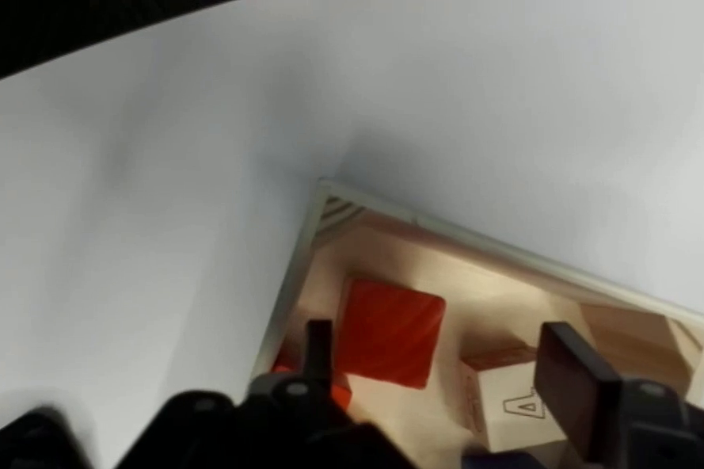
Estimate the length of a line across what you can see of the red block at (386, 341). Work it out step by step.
Physical span ≈ 3.4 cm
Edges: (378, 380), (398, 287)
Span in the image = √((398 − 378)² + (380 − 287)²) = 95 px
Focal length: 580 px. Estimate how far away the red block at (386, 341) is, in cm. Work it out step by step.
Distance from the camera = focal length × physical span ÷ span in the image = 580 × 3.4 ÷ 95 = 20.8 cm
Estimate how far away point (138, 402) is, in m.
0.239
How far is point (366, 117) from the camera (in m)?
0.237
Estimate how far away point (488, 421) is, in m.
0.208
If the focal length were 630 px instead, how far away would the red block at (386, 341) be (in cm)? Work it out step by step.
Distance from the camera = focal length × physical span ÷ span in the image = 630 × 3.4 ÷ 95 = 22.5 cm
